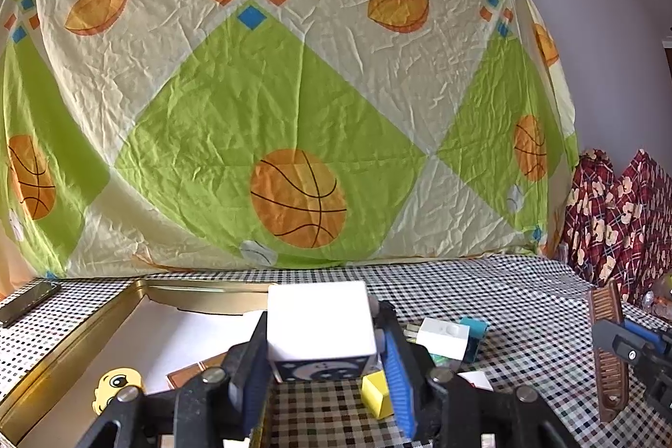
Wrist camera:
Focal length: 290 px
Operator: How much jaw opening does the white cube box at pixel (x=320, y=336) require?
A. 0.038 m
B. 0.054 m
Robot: A
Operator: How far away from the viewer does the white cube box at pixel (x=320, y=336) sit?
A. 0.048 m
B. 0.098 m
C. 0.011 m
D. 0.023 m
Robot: B
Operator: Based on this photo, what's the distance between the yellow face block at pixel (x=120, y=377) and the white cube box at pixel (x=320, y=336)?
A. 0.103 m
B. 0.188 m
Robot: B
